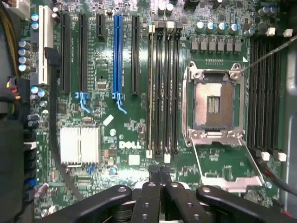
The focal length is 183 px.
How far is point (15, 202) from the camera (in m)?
0.18
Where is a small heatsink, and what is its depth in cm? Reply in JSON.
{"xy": [80, 145], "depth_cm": 20.9}
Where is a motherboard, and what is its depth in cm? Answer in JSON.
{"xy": [116, 121], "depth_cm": 22.0}
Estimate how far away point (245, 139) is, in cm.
22.5
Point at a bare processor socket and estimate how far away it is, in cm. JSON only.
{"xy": [213, 104], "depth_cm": 22.1}
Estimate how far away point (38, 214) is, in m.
0.22
